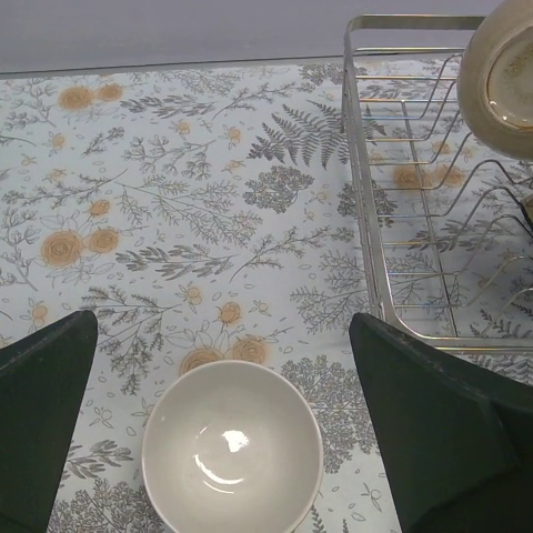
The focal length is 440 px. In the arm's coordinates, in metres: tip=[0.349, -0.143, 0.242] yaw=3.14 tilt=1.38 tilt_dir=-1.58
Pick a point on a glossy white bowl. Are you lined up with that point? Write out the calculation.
Glossy white bowl: pixel (233, 455)
Where the gripper would land if lowered straight down: (219, 428)
Error right in the image ≈ 0.012 m
Error up in the image ≈ -0.020 m
Image right, in the arm's axes = (cos(yaw), sin(yaw)) = (cos(3.14), sin(3.14)) = (-1.000, 0.002)
Image up, in the arm's axes = (-sin(yaw), cos(yaw)) = (-0.002, -1.000)
Move = error right × image right + error up × image up = 0.012 × (-1.000, 0.002) + (-0.020) × (-0.002, -1.000) = (-0.012, 0.020) m
Target = tip + move = (0.349, -0.143) + (-0.012, 0.020) = (0.337, -0.123) m
Length of the move = √((-0.012)² + 0.020²) = 0.023 m
Lined up (within 0.02 m)? 0.023 ≥ 0.02, so no
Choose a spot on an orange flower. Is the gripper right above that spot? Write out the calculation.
Orange flower: pixel (61, 249)
Where the gripper would land if lowered straight down: (219, 428)
Error right in the image ≈ -0.153 m
Error up in the image ≈ 0.162 m
Image right, in the arm's axes = (cos(yaw), sin(yaw)) = (cos(3.14), sin(3.14)) = (-1.000, 0.002)
Image up, in the arm's axes = (-sin(yaw), cos(yaw)) = (-0.002, -1.000)
Move = error right × image right + error up × image up = -0.153 × (-1.000, 0.002) + 0.162 × (-0.002, -1.000) = (0.153, -0.162) m
Target = tip + move = (0.349, -0.143) + (0.153, -0.162) = (0.502, -0.305) m
Length of the move = √(0.153² + (-0.162)²) = 0.223 m
Lined up (within 0.02 m)? 0.223 ≥ 0.02, so no
